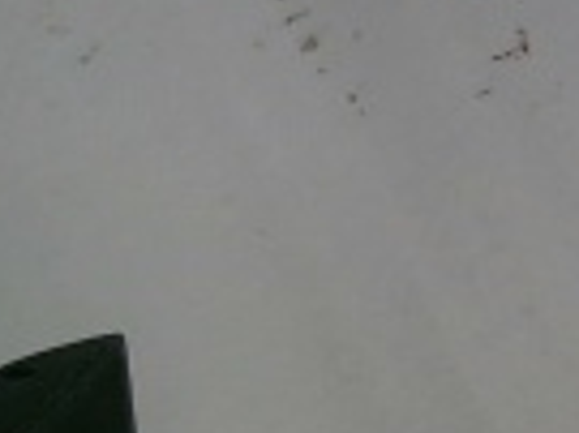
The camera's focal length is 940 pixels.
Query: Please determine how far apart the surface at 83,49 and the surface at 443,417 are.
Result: 15.9 cm
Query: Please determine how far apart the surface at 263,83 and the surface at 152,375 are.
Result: 9.6 cm
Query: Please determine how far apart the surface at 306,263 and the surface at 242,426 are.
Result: 5.1 cm
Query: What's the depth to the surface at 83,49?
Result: 31.2 cm
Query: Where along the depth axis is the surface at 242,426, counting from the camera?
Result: 27.0 cm
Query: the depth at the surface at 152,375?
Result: 27.8 cm
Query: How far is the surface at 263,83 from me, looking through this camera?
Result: 30.2 cm
